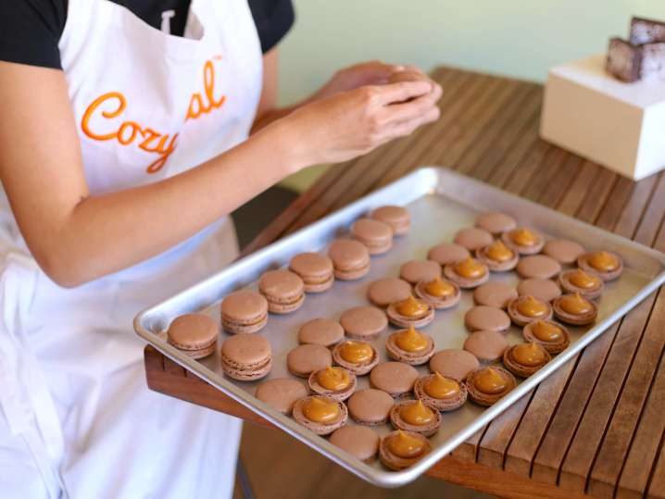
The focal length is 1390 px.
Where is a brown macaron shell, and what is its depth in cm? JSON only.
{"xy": [317, 425], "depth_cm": 111.5}
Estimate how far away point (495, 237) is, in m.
1.41
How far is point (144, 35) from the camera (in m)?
1.34
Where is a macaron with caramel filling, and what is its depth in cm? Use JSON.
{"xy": [320, 414], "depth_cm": 111.7}
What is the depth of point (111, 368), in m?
1.34
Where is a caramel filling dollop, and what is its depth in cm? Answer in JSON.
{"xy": [406, 445], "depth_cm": 108.7}
